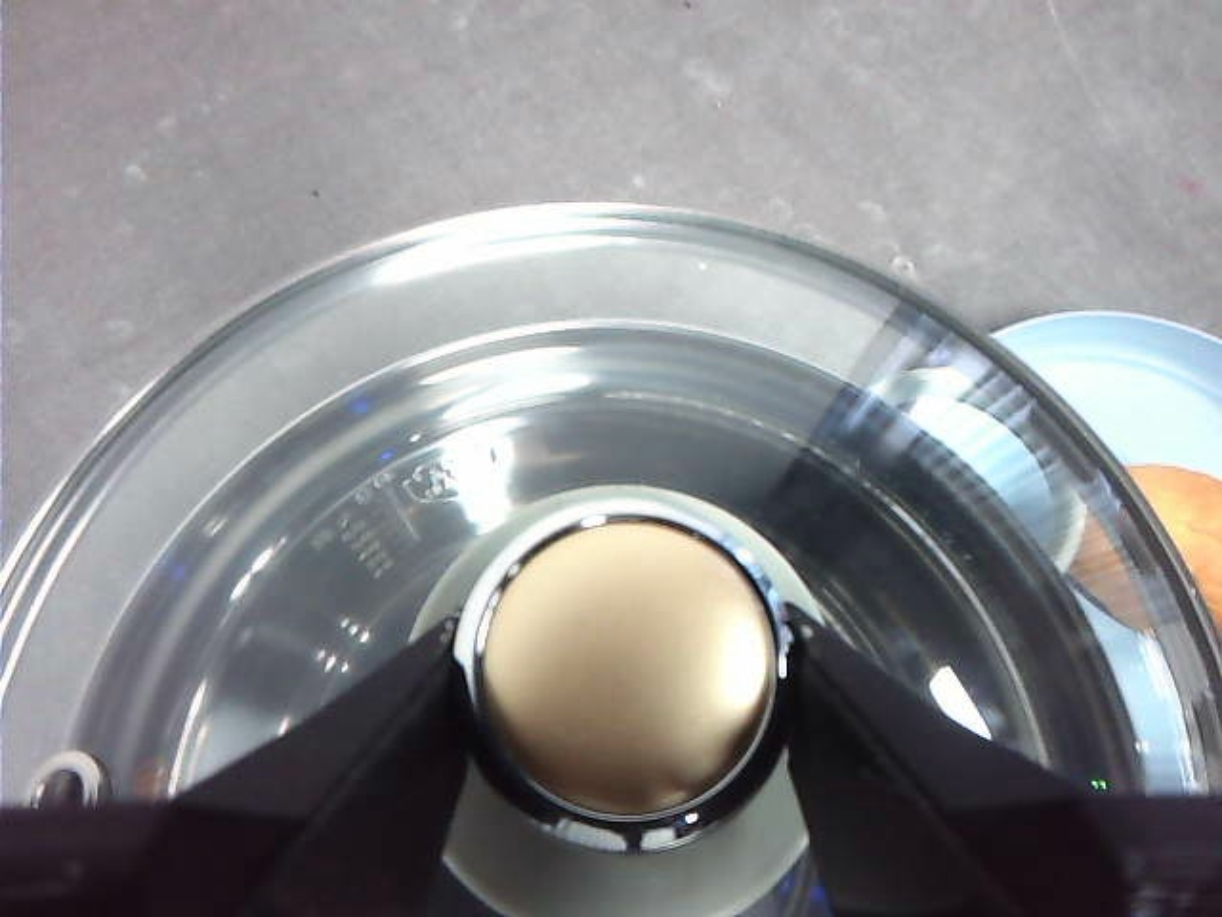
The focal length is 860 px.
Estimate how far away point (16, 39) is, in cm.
46.3
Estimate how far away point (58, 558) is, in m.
0.159
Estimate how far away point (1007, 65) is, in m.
0.472
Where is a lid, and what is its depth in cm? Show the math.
Pixel: (273, 516)
Endpoints: (46, 506), (1134, 497)
Size in pixels = sqrt((1134 - 46)^2 + (506 - 497)^2) = 1088 px
Real size: about 20.2 cm
Distance = focal length * real size / size in pixels = 860 * 20.2 / 1088 = 16.0 cm
